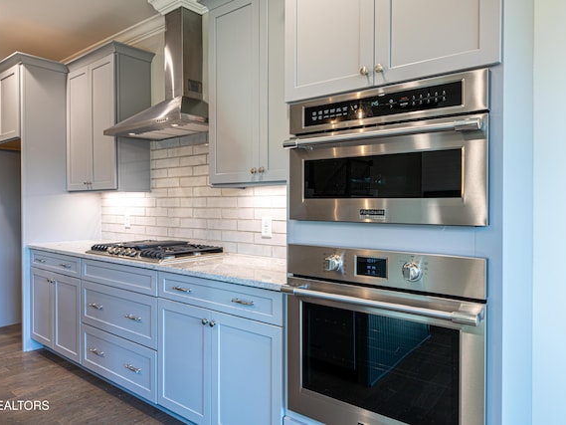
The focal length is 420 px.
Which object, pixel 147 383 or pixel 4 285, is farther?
pixel 4 285

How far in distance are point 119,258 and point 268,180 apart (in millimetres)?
1206

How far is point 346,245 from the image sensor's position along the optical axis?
5.39 ft

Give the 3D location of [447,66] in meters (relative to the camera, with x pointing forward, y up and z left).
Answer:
(1.37, 0.47, -0.53)

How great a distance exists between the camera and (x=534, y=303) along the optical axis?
1762 millimetres

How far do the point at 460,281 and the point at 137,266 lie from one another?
193cm

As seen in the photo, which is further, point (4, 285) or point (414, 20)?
point (4, 285)

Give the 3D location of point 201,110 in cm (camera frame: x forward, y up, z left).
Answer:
(281, 68, 54)

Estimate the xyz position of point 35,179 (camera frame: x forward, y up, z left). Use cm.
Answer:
(372, 29, 220)

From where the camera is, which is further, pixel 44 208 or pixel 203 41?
pixel 44 208

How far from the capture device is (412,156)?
1.45 meters

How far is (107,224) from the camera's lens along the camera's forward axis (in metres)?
4.09

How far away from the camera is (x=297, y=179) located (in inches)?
70.2

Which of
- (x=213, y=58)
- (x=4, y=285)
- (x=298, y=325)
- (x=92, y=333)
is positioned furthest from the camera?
(x=4, y=285)

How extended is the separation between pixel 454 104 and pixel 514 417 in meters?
1.06

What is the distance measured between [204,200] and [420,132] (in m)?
2.06

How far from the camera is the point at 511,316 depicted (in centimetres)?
139

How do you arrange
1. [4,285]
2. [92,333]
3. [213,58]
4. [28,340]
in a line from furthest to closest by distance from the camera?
[4,285]
[28,340]
[92,333]
[213,58]

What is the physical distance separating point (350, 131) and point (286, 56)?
0.48 metres

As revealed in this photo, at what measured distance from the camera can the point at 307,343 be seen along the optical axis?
1770 millimetres

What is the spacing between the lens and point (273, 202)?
272 centimetres

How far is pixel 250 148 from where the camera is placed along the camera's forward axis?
7.72 ft

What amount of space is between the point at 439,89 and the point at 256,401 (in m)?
1.55
